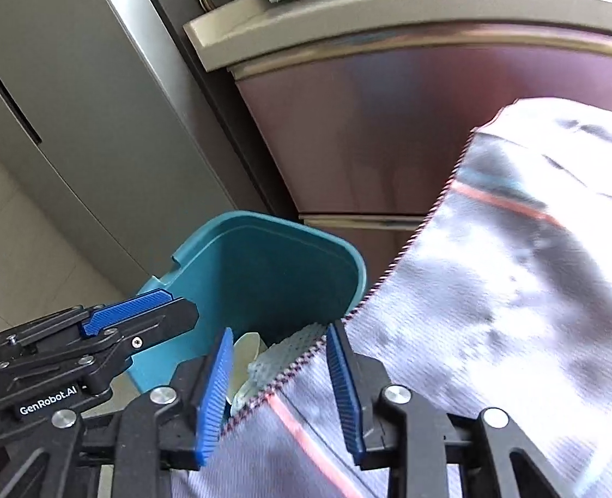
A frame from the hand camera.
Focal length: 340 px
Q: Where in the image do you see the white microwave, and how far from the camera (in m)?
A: White microwave not found
